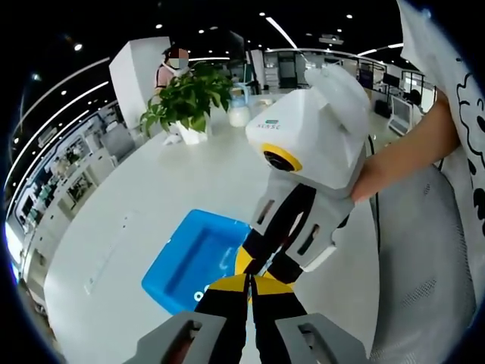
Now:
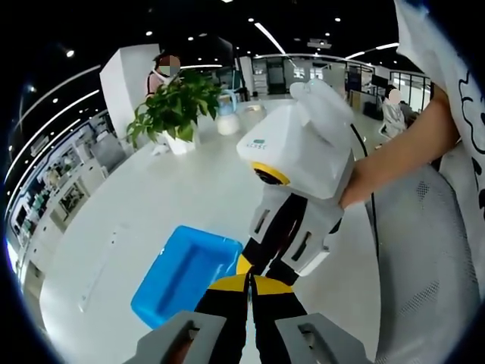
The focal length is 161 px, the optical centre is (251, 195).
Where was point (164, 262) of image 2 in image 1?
[175, 244]
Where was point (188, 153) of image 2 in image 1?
[200, 143]
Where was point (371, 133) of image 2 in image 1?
[381, 131]
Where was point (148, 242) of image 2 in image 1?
[160, 226]
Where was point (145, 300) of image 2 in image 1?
[156, 281]
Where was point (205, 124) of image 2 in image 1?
[218, 116]
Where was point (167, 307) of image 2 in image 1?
[176, 288]
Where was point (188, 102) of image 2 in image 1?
[201, 94]
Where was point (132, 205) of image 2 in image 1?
[144, 192]
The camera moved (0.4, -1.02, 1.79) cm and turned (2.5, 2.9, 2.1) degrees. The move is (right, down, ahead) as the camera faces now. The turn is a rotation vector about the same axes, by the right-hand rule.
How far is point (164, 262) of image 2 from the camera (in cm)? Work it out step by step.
In image 1: (175, 244)
Lens distortion: too large to triangulate
Estimated depth ~ 21.8 cm
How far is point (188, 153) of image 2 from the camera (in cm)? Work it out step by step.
In image 1: (200, 143)
Lens distortion: too large to triangulate
Estimated depth ~ 62.0 cm
